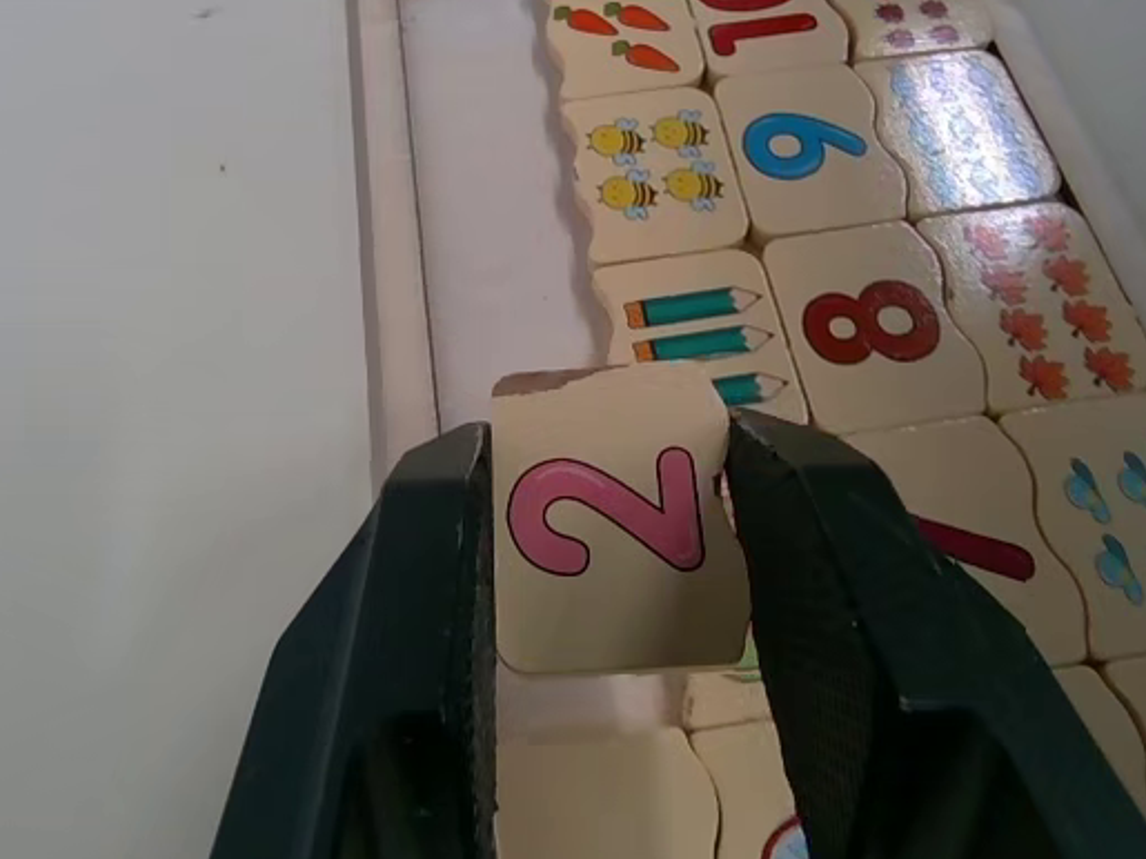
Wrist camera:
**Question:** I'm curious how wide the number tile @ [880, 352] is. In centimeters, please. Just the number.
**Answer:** 2.6

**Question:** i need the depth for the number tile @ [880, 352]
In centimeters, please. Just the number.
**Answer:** 13.7

